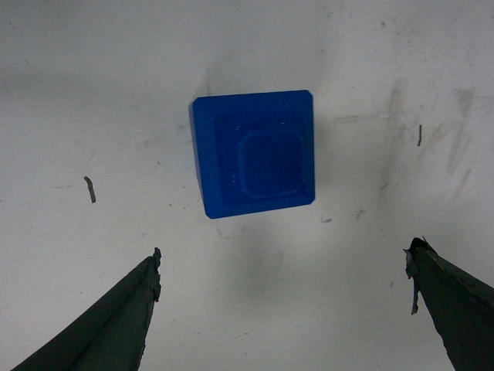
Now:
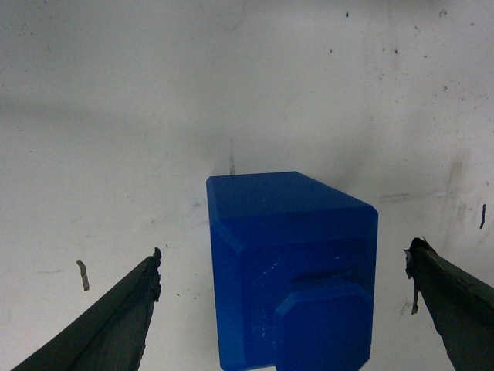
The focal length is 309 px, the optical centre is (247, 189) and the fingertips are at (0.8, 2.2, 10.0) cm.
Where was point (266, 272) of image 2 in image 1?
[233, 132]
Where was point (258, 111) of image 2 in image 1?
[228, 46]
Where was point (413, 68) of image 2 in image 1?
[355, 6]
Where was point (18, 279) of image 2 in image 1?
[36, 194]
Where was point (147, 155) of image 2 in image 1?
[138, 84]
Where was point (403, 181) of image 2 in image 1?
[352, 105]
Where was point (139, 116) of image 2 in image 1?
[128, 50]
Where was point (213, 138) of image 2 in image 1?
[192, 70]
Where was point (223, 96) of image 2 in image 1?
[198, 33]
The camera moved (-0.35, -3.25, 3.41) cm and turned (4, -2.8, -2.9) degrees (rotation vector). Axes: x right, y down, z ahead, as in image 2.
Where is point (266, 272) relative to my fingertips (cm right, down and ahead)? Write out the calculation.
In image 1: (233, 132)
Lens distortion: small
With the camera's turn undone = (233, 132) rotated by (-4, 2.8, 2.9) degrees = (251, 154)
Disparity in y = 154 - 272 = -118 px
Pixels from centre = 154 - 189 = -35 px
Depth = (focal length · move down - pixels from centre · move ahead) / disparity = (309 · (-3.25) - (-35) · 3.41) / (-118) = (-1004.25 - (-119.35)) / (-118) = -884.9 / (-118) = 7.5 cm
Right of the camera = (x - centre x) · depth / focal length = (266 - 247) · 7.5 / 309 = 0.5 cm
Down from the camera = (y - centre y) · depth / focal length = (272 - 189) · 7.5 / 309 = 2.0 cm
Offset = (right, down, depth) - fingertips = (0.5, 2.0, 7.5) - (0.8, 2.2, 10.0) = (-0.3, -0.2, -2.5) cm
Between the fingers? maybe
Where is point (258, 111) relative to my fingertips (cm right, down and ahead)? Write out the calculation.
In image 1: (228, 46)
Lens distortion: small
With the camera's turn undone = (228, 46) rotated by (-4, 2.8, 2.9) degrees = (250, 71)
Disparity in y = 71 - 111 = -40 px
Pixels from centre = 71 - 189 = -118 px
Depth = (focal length · move down - pixels from centre · move ahead) / disparity = (309 · (-3.25) - (-118) · 3.41) / (-40) = (-1004.25 - (-402.38)) / (-40) = -601.87 / (-40) = 15.0 cm
Right of the camera = (x - centre x) · depth / focal length = (258 - 247) · 15.0 / 309 = 0.5 cm
Down from the camera = (y - centre y) · depth / focal length = (111 - 189) · 15.0 / 309 = -3.8 cm
Offset = (right, down, depth) - fingertips = (0.5, -3.8, 15.0) - (0.8, 2.2, 10.0) = (-0.3, -6.0, 5.0) cm
Between the fingers? no
